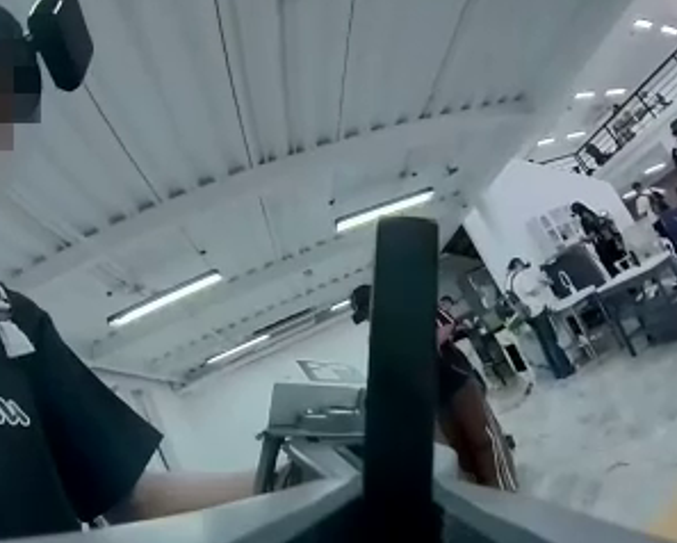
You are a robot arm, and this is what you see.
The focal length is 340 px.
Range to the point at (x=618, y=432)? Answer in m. 1.50 meters
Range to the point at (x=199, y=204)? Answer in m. 2.34 meters
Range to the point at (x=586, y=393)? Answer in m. 2.31 meters
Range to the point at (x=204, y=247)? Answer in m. 2.98 meters
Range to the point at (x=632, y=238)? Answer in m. 2.80 meters
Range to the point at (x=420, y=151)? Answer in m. 3.12 meters
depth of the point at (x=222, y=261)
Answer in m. 3.32 meters
